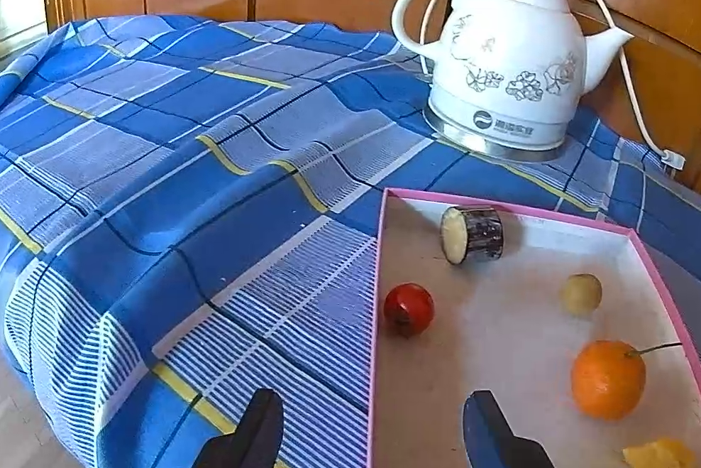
If the picture were rotated 90 degrees to the left, would the red fruit seen at 409,309 sit below or above the orange seen at 607,379?
Answer:
below
With the gripper at the image centre, which of its sides is more likely to bump the white kettle, right or left?
Answer:
right
If the camera were level and pointing due south, would the white kettle be toward the east or west?
Answer:
west
Swinging the camera left or right: which one points it more at the blue plaid cloth seen at 205,159?
Answer:
left
Flicking between left and right images of a stereo camera here, which would appear to jump less: the orange seen at 607,379 or the white kettle?
Answer:
the white kettle
A lid slides in horizontally and hides the orange seen at 607,379 only after hiding the red fruit seen at 409,309. From which side of the image does it enter: left or right?
Answer:
left
